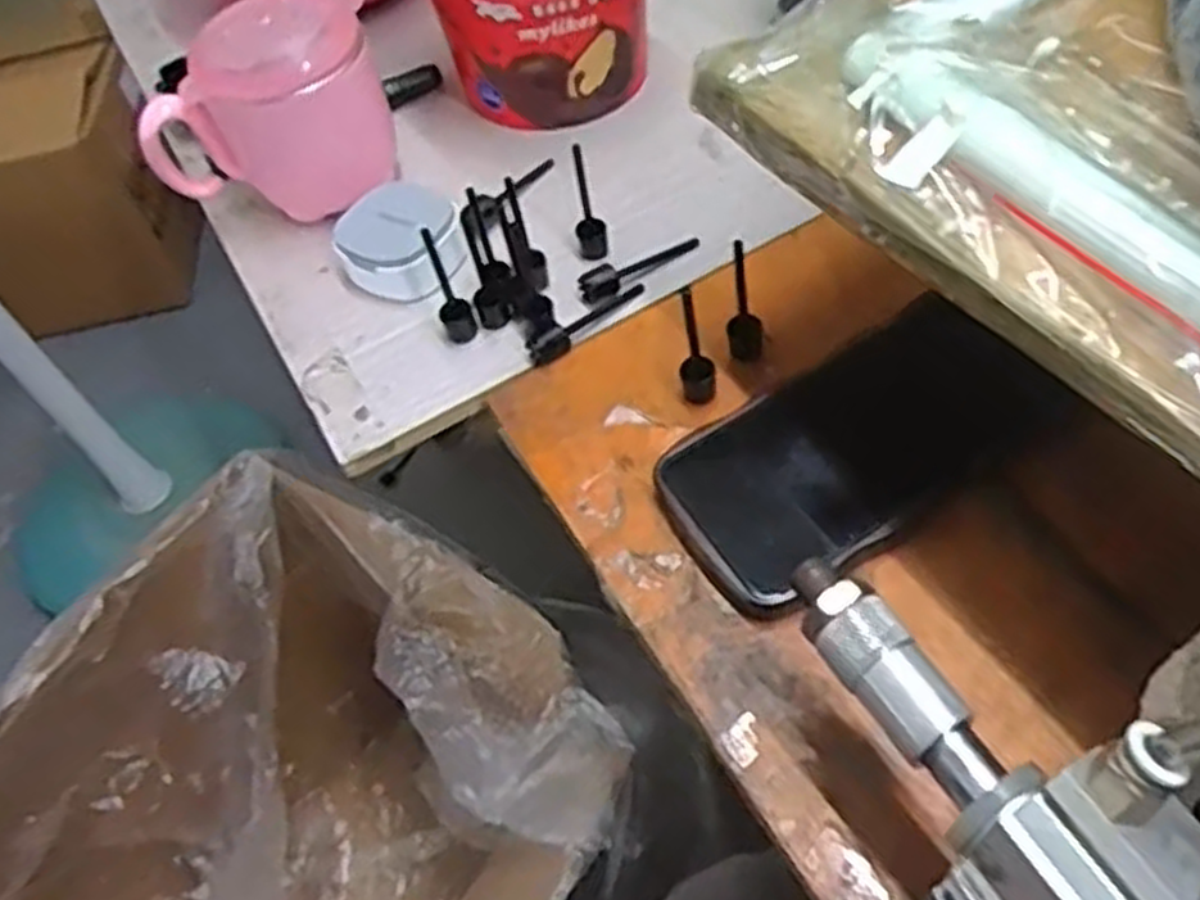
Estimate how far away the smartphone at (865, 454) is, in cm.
39.7
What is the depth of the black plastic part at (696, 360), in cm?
40.5
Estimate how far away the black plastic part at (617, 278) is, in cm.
47.3
